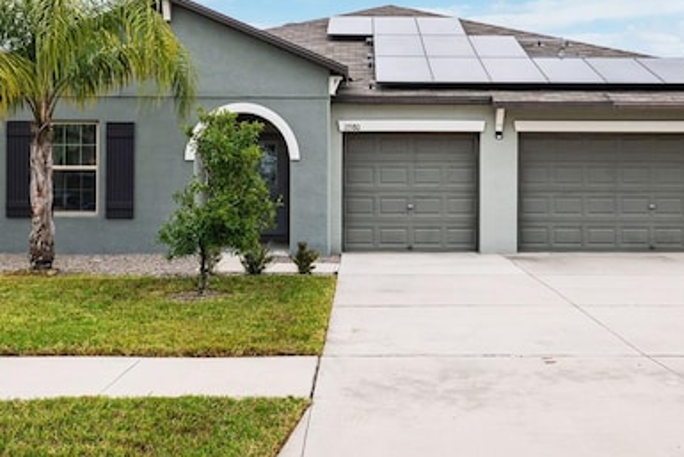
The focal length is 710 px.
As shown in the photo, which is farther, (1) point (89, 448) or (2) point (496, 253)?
(2) point (496, 253)

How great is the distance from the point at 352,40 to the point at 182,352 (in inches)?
478

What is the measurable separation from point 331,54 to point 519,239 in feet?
18.9

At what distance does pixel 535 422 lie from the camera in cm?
443

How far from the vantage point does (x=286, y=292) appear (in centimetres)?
904

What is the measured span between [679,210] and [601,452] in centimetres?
1113

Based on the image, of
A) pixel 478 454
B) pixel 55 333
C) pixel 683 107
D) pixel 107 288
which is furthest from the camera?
pixel 683 107

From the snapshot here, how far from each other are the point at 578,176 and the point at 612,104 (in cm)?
166

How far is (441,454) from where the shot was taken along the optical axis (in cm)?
394

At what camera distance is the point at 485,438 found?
417 cm

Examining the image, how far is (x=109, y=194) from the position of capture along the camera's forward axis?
12883 millimetres

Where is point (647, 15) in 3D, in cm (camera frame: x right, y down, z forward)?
(884, -616, 1988)

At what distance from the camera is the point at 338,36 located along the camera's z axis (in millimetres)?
16800

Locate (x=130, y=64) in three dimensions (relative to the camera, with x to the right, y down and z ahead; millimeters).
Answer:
(-3192, -2478, 10730)

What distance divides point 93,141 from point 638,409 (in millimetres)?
11032

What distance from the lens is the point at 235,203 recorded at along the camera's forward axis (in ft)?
29.5

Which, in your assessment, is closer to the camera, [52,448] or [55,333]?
[52,448]

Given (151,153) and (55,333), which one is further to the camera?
(151,153)

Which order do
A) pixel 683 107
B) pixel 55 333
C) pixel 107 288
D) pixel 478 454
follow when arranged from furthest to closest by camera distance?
pixel 683 107 → pixel 107 288 → pixel 55 333 → pixel 478 454

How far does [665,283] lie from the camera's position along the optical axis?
9.90 meters

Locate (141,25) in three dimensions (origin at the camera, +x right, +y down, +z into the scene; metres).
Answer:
(-2.90, -2.94, 10.23)

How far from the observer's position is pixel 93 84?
36.5ft

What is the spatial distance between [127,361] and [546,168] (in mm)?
9931
